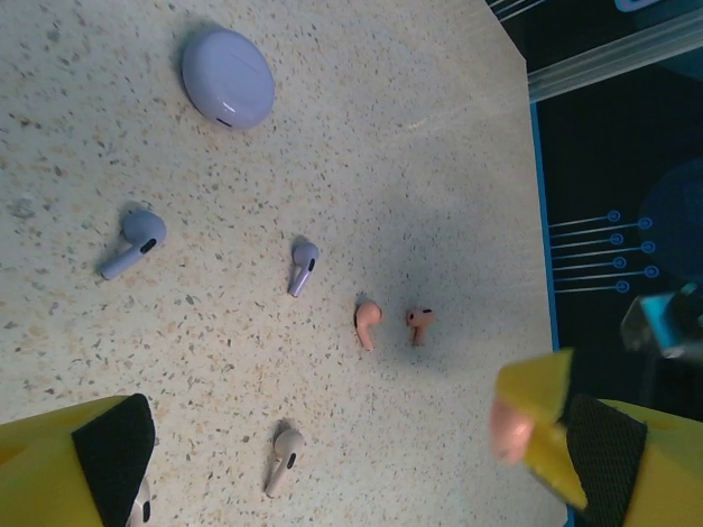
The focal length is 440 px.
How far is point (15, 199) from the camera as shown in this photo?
15.3 centimetres

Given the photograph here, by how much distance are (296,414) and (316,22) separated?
256 mm

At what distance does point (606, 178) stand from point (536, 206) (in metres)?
0.133

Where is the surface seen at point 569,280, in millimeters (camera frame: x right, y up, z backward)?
(349, -28, -694)

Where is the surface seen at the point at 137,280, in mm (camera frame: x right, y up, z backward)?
(-90, -7, -183)

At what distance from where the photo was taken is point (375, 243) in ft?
1.049

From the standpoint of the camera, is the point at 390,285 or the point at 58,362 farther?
the point at 390,285

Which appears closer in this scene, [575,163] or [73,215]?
[73,215]

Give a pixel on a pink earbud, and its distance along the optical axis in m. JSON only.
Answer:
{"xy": [283, 455], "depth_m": 0.221}

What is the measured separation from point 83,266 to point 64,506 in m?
0.121

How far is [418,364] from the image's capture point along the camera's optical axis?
344 millimetres

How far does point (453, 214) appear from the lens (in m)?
0.428

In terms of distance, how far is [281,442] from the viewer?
8.83 inches

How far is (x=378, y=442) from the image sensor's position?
293mm

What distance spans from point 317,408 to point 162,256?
0.409 feet

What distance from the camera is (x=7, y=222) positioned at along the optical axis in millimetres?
150

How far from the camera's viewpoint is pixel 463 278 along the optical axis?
428 mm

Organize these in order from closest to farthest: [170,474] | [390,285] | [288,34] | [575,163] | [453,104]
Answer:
1. [170,474]
2. [288,34]
3. [390,285]
4. [453,104]
5. [575,163]
